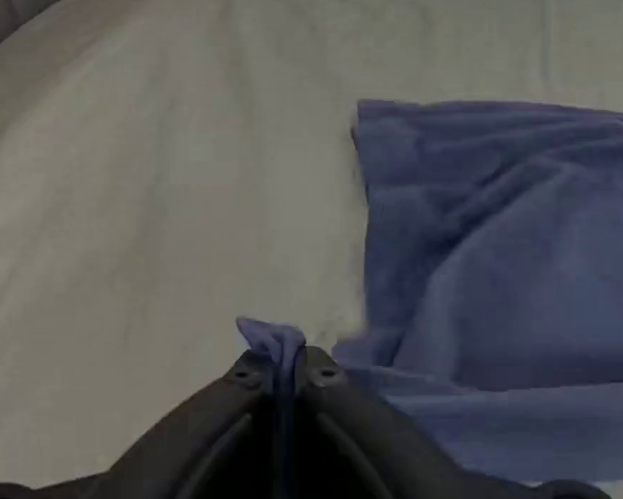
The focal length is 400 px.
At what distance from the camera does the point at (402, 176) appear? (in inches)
around 9.2 inches
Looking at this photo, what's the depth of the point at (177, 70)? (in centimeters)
around 30.2 centimeters
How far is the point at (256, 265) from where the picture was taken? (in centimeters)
around 20.7 centimeters
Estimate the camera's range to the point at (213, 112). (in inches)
around 10.7 inches
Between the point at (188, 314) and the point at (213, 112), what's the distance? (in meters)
around 0.153 meters
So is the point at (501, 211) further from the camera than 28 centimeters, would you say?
no
